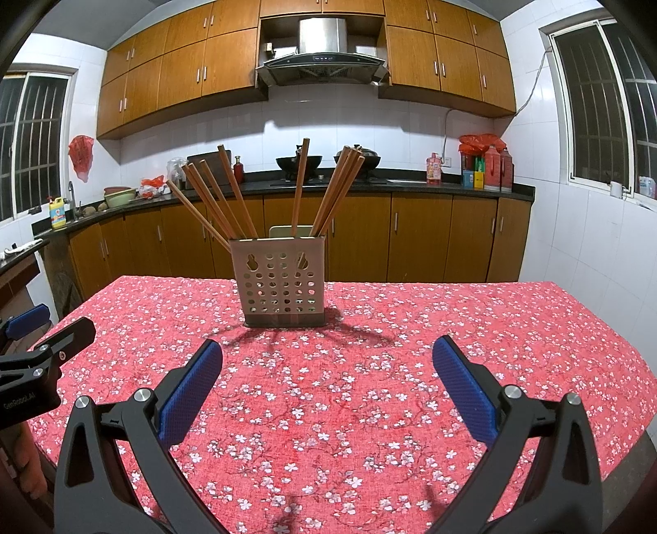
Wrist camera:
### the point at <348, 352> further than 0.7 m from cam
No.

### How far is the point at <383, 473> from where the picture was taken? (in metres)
About 0.16 m.

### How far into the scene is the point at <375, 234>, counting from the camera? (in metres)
About 1.52 m.

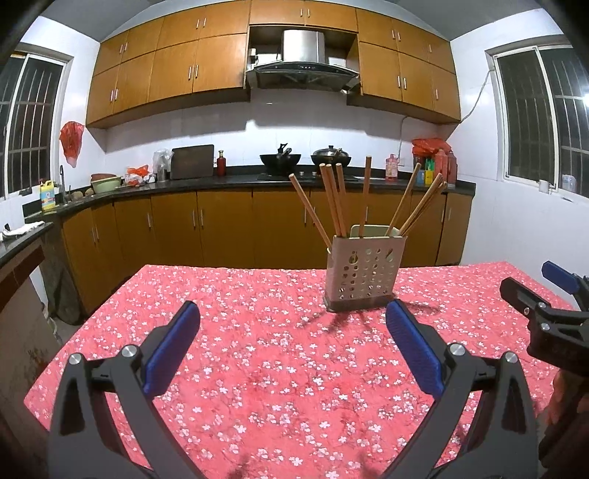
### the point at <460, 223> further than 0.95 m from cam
Yes.

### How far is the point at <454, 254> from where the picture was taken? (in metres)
About 1.76 m.

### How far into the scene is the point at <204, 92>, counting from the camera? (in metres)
About 1.38 m.

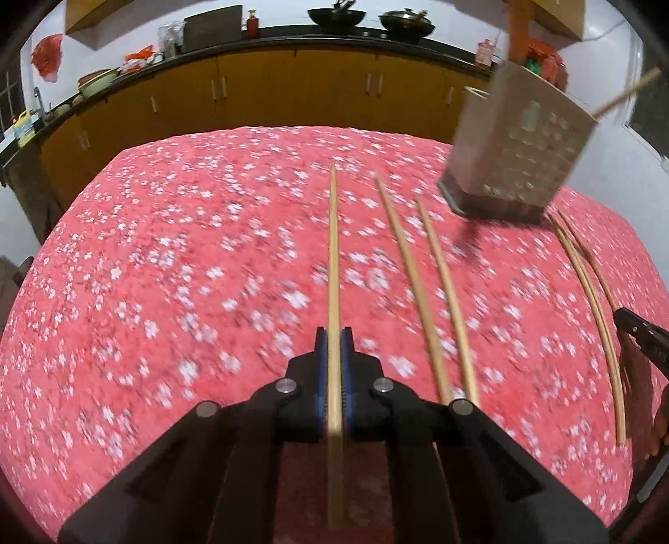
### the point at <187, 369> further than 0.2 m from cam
No.

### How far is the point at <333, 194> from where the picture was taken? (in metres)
About 0.20 m.

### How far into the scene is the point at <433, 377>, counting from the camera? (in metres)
About 0.12 m.

